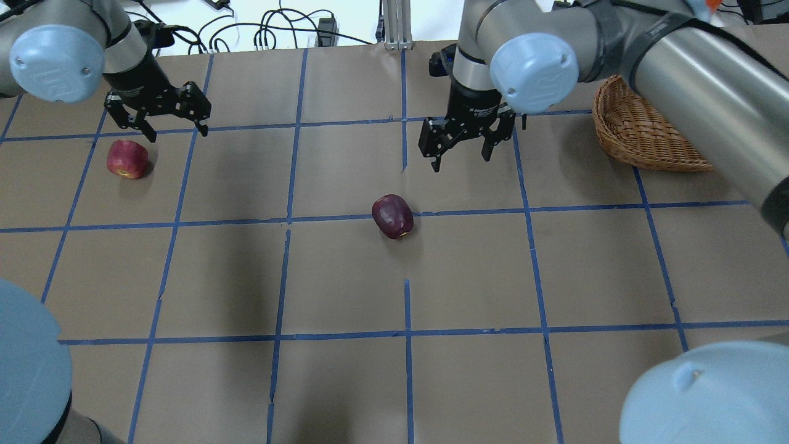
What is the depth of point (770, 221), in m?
0.31
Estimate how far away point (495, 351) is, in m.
0.77
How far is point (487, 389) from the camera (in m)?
0.74
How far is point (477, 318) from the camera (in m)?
0.79
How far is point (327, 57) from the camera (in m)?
1.08
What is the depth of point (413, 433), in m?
0.72
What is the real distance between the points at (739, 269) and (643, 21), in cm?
62.2
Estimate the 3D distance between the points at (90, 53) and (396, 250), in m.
0.56
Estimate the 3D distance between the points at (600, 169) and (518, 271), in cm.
29.2
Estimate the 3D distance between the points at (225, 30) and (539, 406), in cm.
124.0
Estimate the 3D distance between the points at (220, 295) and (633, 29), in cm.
77.9
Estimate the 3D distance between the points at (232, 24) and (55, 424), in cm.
123.0
